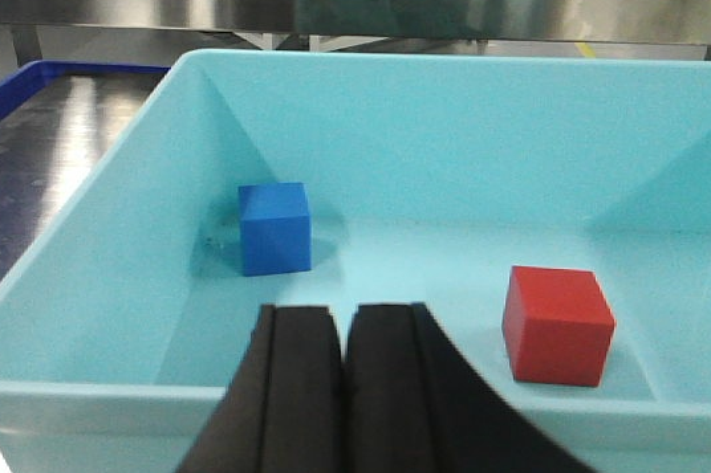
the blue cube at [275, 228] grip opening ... 3.5 cm.
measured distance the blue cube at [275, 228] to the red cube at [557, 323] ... 13.9 cm.
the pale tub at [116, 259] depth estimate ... 23.5 cm.
